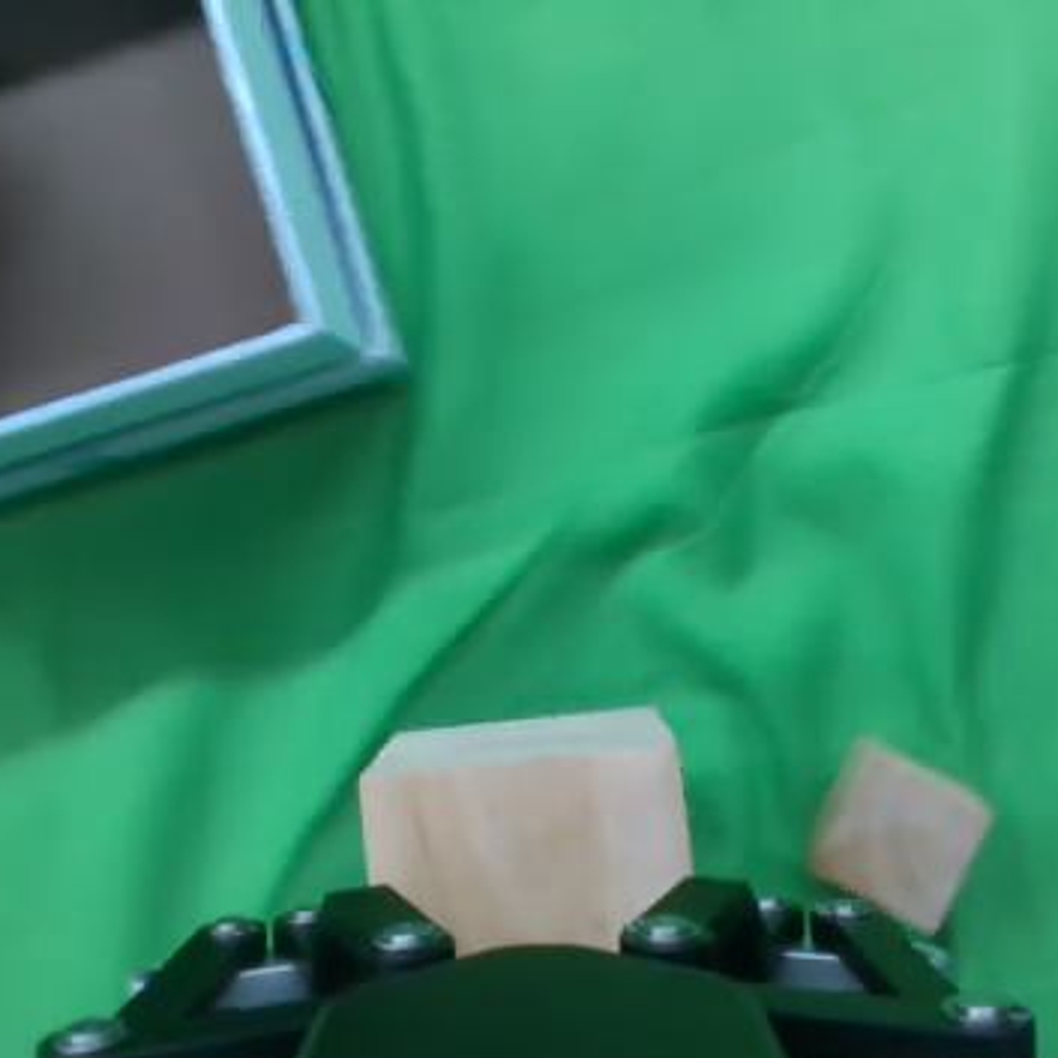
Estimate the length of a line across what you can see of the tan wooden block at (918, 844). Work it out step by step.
Physical size ≈ 3.4 cm
Opposite edges: (828, 799), (967, 869)
Size in the image = √((967 - 828)² + (869 - 799)²) = 156 px
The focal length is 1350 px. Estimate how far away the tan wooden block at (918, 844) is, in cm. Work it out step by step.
Depth = focal length · physical size / size in the image = 1350 · 3.4 / 156 = 29.4 cm
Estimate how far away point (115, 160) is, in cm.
33.6
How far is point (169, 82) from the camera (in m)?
0.336
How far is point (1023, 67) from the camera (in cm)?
33.5
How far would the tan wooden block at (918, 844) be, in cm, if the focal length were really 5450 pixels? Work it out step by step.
Depth = focal length · physical size / size in the image = 5450 · 3.4 / 156 = 118.8 cm
